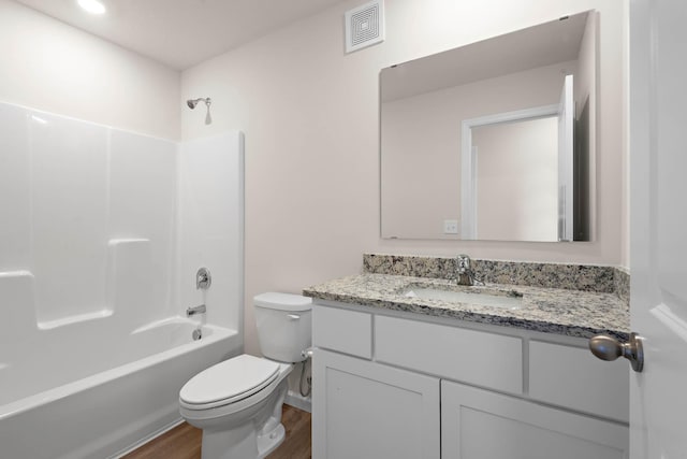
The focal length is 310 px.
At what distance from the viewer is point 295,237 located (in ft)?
6.57

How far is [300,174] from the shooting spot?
1.98 meters

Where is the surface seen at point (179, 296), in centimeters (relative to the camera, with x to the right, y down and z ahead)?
(-132, 54, 251)

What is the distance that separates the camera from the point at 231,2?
180 centimetres

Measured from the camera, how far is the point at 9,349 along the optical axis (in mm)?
1694

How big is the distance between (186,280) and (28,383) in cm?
101

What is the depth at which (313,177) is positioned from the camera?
1924 millimetres

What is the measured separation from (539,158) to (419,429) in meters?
1.18

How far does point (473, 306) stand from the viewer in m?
1.02

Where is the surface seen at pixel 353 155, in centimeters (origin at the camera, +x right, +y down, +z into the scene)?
(6, -42, 178)

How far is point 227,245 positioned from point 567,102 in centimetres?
213

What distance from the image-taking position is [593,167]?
1.25 meters

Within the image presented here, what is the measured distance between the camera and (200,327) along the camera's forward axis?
226 cm

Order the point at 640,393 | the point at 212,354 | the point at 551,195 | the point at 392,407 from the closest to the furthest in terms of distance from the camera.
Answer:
the point at 640,393, the point at 392,407, the point at 551,195, the point at 212,354

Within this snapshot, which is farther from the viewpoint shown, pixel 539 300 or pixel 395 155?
pixel 395 155

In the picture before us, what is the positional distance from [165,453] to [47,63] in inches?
93.5

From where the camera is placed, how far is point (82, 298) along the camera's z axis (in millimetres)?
1993

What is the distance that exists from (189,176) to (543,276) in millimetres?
2452

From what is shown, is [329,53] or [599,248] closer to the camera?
[599,248]

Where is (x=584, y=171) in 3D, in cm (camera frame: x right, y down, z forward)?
(100, -24, 128)

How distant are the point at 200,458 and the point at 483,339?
5.25ft

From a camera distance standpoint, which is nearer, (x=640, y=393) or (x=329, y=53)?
(x=640, y=393)

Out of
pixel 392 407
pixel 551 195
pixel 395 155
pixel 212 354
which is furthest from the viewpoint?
pixel 212 354
